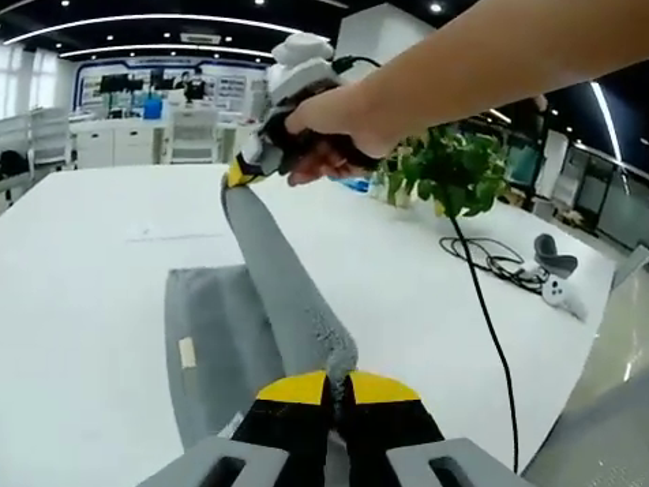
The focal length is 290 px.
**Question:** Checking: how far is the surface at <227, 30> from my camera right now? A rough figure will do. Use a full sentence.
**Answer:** The range from the camera to the surface at <227, 30> is 4.7 m.

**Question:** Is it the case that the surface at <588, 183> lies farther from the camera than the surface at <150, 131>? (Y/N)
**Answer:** Y.

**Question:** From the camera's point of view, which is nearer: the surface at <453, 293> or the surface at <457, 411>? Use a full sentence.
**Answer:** Of the surface at <453, 293> and the surface at <457, 411>, the camera is closer to the surface at <457, 411>.

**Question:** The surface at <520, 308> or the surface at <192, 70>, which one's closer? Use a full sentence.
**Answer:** Between the surface at <192, 70> and the surface at <520, 308>, the one that comes first in depth is the surface at <520, 308>.

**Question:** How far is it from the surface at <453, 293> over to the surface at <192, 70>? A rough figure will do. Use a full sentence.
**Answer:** A straight line from the surface at <453, 293> to the surface at <192, 70> would be 6.5 m long.

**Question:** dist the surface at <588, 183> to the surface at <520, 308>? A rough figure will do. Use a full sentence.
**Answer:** The distance of the surface at <588, 183> from the surface at <520, 308> is about 6.8 m.

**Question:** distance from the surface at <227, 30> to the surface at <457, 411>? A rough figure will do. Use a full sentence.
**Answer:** As the crow flies, the surface at <227, 30> to the surface at <457, 411> is 6.9 m.

